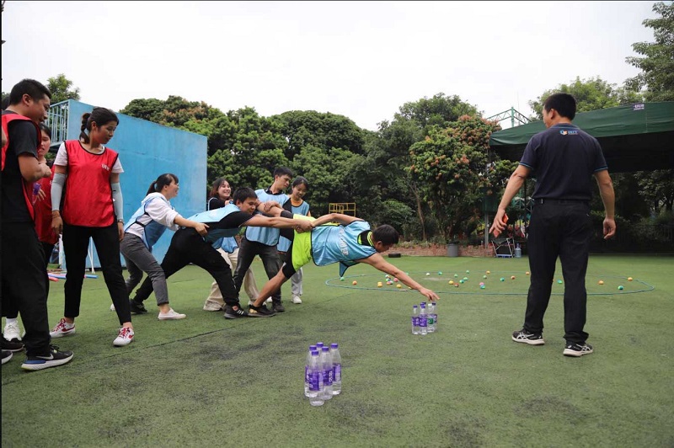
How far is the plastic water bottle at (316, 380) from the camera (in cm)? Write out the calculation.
Endpoints: (312, 348), (316, 406)
Real span: about 35.1 cm
Span in pixels = sqrt((316 - 312)^2 + (406 - 348)^2) = 58 px
Focal length: about 480 px
Distance from the camera = focal length * real span / span in pixels = 480 * 35.1 / 58 = 290.5 cm
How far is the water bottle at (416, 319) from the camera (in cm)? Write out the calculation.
Endpoints: (415, 304), (415, 334)
Real span: about 29.8 cm
Span in pixels = 334 - 304 = 30 px
Distance from the camera = focal length * real span / span in pixels = 480 * 29.8 / 30 = 476.8 cm
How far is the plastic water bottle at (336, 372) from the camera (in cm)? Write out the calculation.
Endpoints: (335, 343), (338, 395)
Real span: about 33.6 cm
Span in pixels = sqrt((338 - 335)^2 + (395 - 343)^2) = 52 px
Distance from the camera = focal length * real span / span in pixels = 480 * 33.6 / 52 = 310.2 cm
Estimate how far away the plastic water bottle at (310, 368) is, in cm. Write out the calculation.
Endpoints: (310, 345), (310, 396)
Real span: about 31.3 cm
Span in pixels = 396 - 345 = 51 px
Distance from the camera = focal length * real span / span in pixels = 480 * 31.3 / 51 = 294.6 cm
